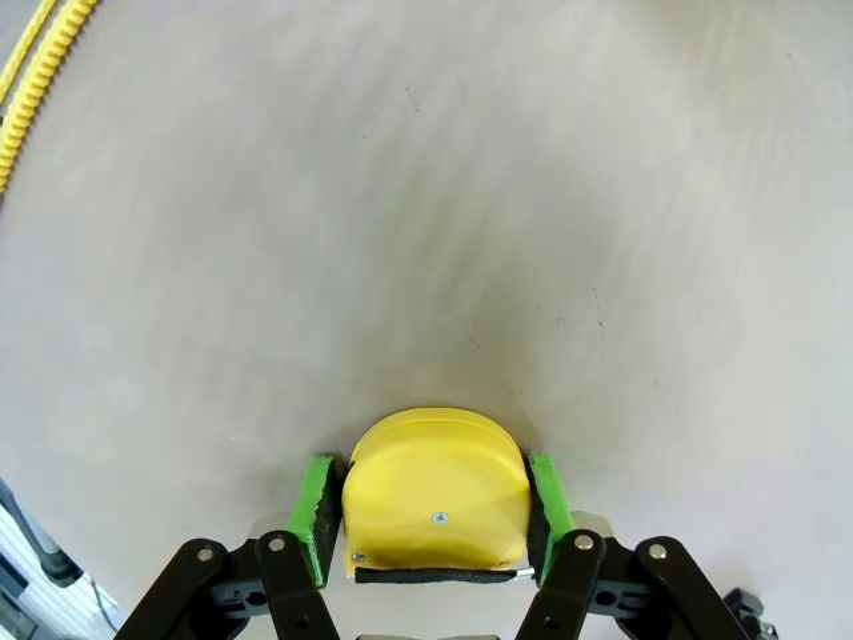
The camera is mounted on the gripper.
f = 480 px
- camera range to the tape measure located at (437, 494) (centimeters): 12.1
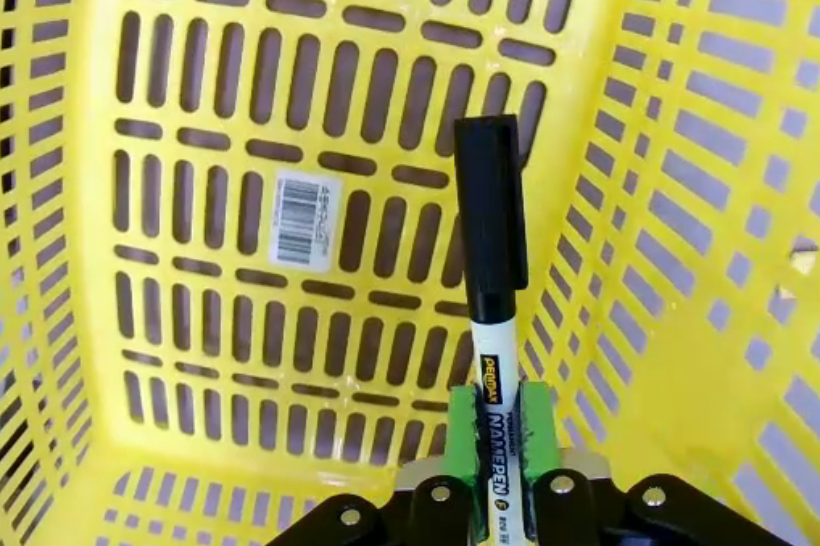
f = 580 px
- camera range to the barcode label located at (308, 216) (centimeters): 21.6
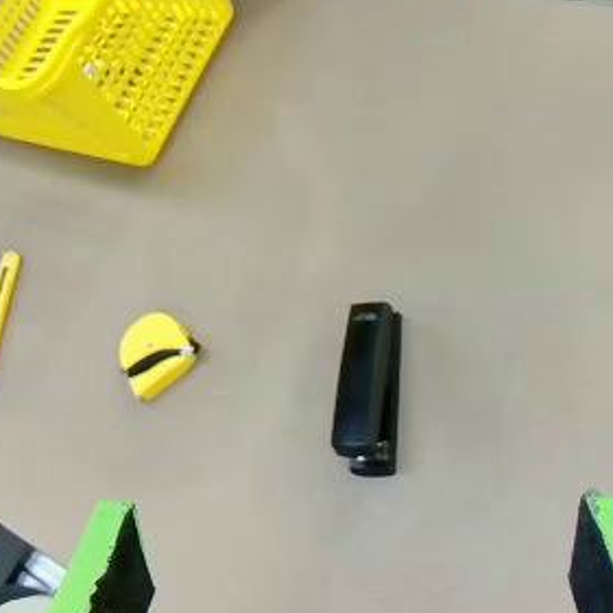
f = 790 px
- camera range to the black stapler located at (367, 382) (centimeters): 52.6
